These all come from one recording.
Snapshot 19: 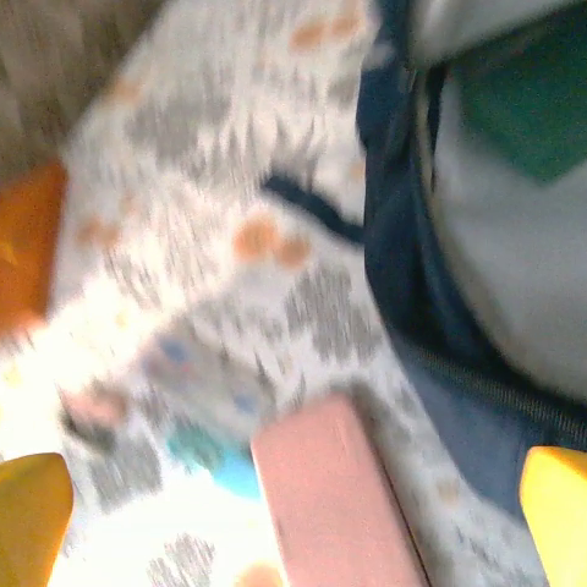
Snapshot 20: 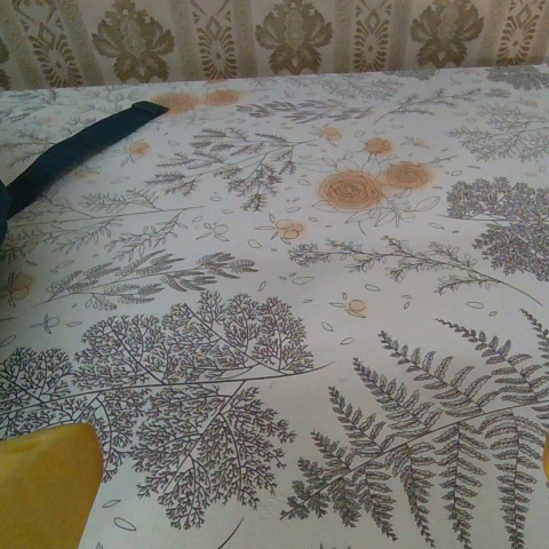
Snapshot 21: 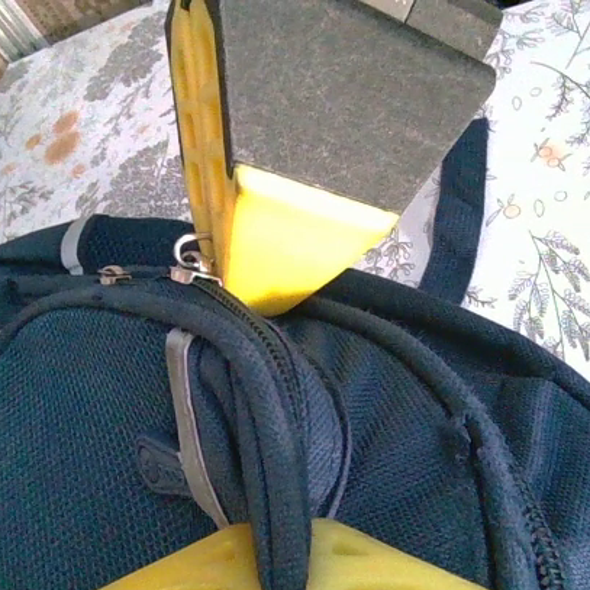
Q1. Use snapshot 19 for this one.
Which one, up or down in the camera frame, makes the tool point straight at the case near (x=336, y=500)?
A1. Down.

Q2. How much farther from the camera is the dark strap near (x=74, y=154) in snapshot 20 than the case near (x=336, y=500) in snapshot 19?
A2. 5.3 cm.

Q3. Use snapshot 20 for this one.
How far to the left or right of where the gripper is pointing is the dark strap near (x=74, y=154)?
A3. Left by 16.5 cm.

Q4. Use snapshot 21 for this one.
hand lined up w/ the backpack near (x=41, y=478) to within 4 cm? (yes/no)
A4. No.

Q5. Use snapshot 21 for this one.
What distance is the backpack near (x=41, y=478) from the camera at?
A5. ~14.1 cm.

